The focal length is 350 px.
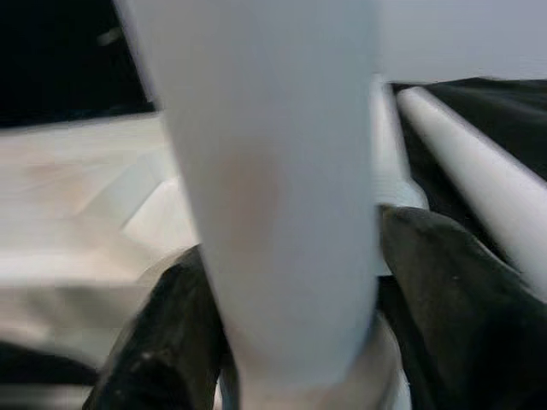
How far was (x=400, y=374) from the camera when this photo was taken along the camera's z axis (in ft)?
0.252

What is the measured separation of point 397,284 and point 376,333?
12 mm

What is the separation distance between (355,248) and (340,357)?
0.026 metres

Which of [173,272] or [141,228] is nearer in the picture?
[173,272]

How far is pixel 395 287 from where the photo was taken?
7.4 centimetres

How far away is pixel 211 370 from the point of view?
0.066m

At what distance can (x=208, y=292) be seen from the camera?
0.067m

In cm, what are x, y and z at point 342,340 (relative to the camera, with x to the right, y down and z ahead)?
(1.4, 2.9, 7.1)

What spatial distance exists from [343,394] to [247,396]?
2.1 centimetres

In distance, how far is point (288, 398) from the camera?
0.073 meters

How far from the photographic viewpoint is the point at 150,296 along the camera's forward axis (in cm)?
6.5

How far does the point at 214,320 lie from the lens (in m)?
0.069

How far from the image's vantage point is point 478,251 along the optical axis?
64mm

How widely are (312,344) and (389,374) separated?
0.021 m

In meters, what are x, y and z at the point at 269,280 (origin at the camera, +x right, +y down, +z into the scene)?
(-0.001, 0.014, 0.062)

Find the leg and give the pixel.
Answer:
(273, 170)
